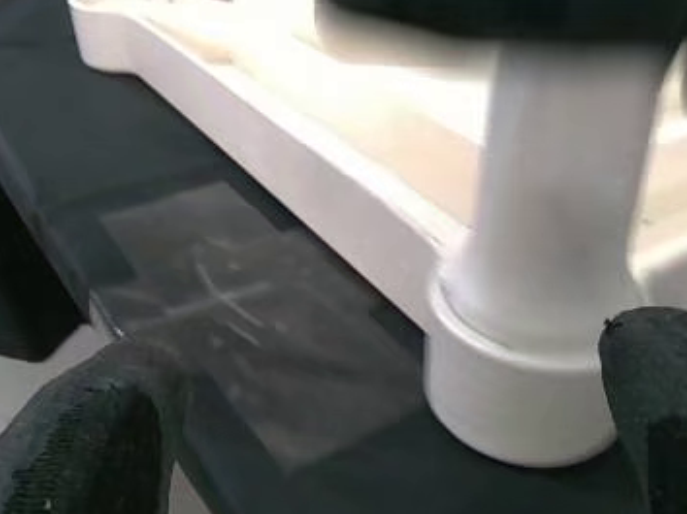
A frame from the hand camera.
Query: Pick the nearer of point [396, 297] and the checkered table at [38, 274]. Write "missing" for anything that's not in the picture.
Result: missing
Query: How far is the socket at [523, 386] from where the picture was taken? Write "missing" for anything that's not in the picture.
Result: Estimated at 19.6 cm.
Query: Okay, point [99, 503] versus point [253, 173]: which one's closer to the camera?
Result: Point [99, 503], by the look of it.
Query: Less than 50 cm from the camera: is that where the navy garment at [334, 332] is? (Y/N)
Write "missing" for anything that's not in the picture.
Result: missing
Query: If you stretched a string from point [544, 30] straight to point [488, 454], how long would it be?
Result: About 13.2 cm, straight-line.
